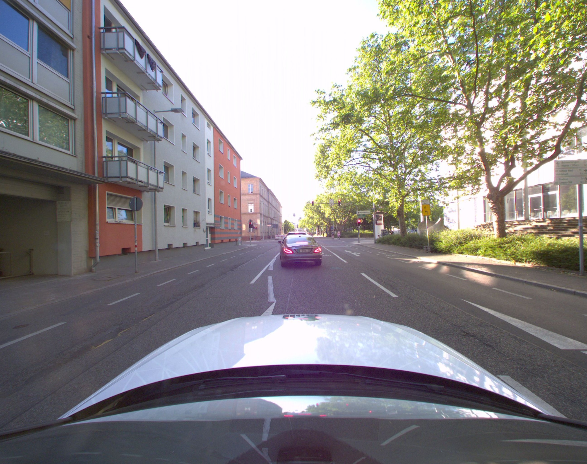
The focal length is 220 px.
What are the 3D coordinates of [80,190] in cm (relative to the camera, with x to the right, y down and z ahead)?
(-862, -158, 871)

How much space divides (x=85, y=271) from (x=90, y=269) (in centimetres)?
21

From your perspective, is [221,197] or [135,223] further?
[221,197]

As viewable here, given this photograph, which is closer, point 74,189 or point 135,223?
point 74,189

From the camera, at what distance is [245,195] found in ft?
158

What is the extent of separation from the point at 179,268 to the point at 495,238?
50.1 ft

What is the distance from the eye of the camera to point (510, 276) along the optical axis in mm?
7122

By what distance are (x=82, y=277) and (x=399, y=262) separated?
13447 mm

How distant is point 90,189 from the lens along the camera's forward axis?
9.04 meters

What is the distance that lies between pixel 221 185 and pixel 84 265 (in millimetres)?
16204

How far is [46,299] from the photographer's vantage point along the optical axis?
567 centimetres

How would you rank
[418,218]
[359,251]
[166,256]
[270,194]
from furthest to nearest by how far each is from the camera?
[270,194] → [418,218] → [359,251] → [166,256]

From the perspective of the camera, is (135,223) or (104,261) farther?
(135,223)

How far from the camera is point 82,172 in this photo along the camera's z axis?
28.9 ft

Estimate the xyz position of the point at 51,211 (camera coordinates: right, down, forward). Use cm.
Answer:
(-962, -76, 860)

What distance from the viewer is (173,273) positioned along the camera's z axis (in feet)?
30.8

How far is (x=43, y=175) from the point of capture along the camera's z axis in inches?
289

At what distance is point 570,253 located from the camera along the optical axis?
24.2 feet

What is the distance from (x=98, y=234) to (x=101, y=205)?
130cm

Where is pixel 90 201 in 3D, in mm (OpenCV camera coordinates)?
(-8481, -1166, 9013)

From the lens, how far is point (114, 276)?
27.6 ft

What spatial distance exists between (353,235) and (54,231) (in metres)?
49.0

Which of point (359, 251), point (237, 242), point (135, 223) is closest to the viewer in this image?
point (135, 223)
